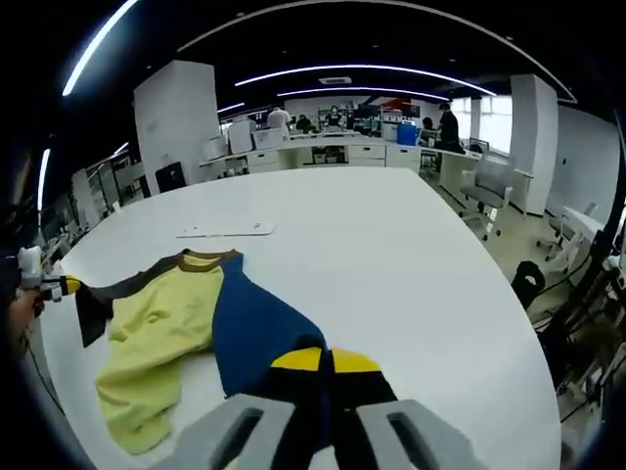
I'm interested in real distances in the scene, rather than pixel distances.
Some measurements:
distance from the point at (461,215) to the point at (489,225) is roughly 44cm
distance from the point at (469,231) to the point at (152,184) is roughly 352cm
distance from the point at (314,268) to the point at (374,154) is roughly 204cm
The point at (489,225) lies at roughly 189cm from the camera.
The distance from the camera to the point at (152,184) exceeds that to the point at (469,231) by 179cm.
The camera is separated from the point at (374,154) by 197cm.
